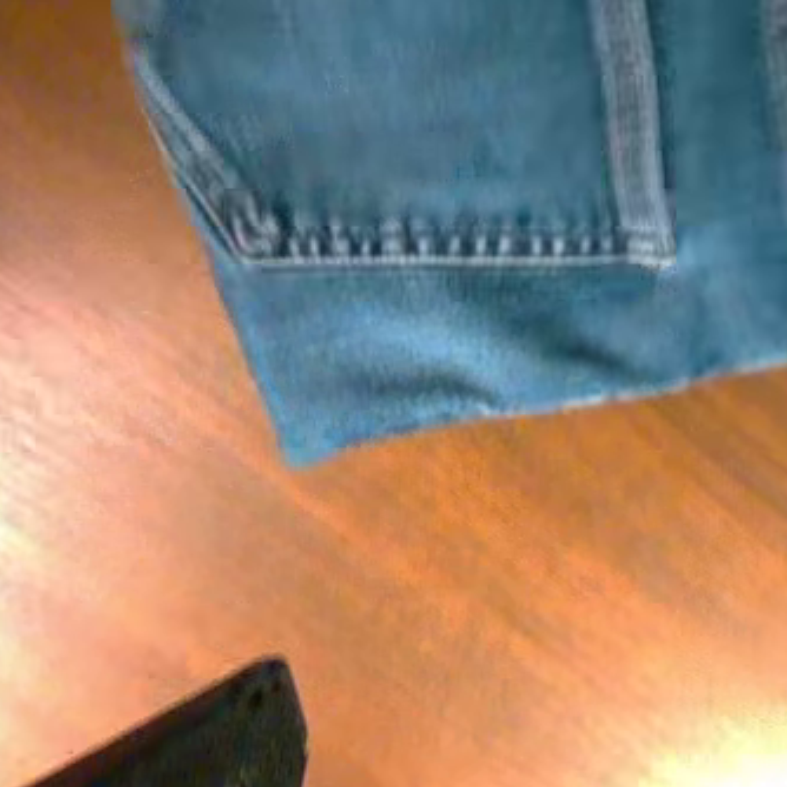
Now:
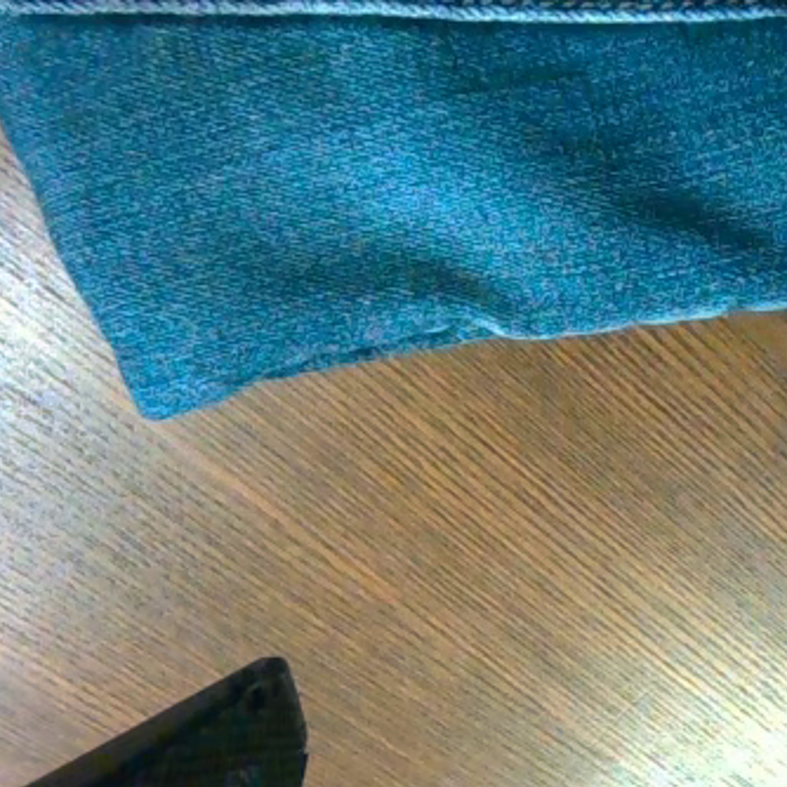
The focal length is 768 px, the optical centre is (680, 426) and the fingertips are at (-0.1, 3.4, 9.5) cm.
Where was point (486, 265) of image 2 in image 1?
[481, 378]
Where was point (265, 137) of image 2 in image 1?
[371, 320]
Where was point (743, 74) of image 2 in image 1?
[604, 285]
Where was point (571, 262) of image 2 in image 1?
[525, 376]
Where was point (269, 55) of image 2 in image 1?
[376, 282]
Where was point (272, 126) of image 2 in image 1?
[375, 314]
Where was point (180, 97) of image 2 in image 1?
[330, 303]
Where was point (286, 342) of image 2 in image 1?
[374, 421]
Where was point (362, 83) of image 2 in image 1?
[421, 295]
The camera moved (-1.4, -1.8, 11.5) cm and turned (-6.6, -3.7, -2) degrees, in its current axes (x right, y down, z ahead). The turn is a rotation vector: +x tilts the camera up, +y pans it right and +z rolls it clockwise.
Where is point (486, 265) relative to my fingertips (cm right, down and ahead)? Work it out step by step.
In image 1: (481, 378)
Lens distortion: small
With the camera's turn undone = (481, 378) rotated by (6.6, 3.7, 2) degrees = (534, 283)
Shift in x = 534 - 486 = 48 px
Pixels from centre = 534 - 680 = -146 px
Depth = (focal length * move right - pixels from centre * move ahead) / shift = (768 * (-1.4) - (-146) * 11.5) / 48 = (-1075.2 - (-1679)) / 48 = 603.8 / 48 = 12.6 cm
Right of the camera = (x - centre x) * depth / focal length = (486 - 680) * 12.6 / 768 = -3.2 cm
Down from the camera = (y - centre y) * depth / focal length = (265 - 426) * 12.6 / 768 = -2.6 cm
Offset = (right, down, depth) - fingertips = (-3.2, -2.6, 12.6) - (-0.1, 3.4, 9.5) = (-3.1, -6.0, 3.1) cm
Would the fingertips close on that exact spot? no
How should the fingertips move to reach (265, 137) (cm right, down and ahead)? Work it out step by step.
In image 1: (371, 320)
Lens distortion: small
With the camera's turn undone = (371, 320) rotated by (6.6, 3.7, 2) degrees = (426, 222)
Shift in x = 426 - 265 = 161 px
Pixels from centre = 426 - 680 = -254 px
Depth = (focal length * move right - pixels from centre * move ahead) / shift = (768 * (-1.4) - (-254) * 11.5) / 161 = (-1075.2 - (-2921)) / 161 = 1845.8 / 161 = 11.5 cm
Right of the camera = (x - centre x) * depth / focal length = (265 - 680) * 11.5 / 768 = -6.2 cm
Down from the camera = (y - centre y) * depth / focal length = (137 - 426) * 11.5 / 768 = -4.3 cm
Offset = (right, down, depth) - fingertips = (-6.2, -4.3, 11.5) - (-0.1, 3.4, 9.5) = (-6.1, -7.7, 2.0) cm
Would the fingertips close on that exact spot? no
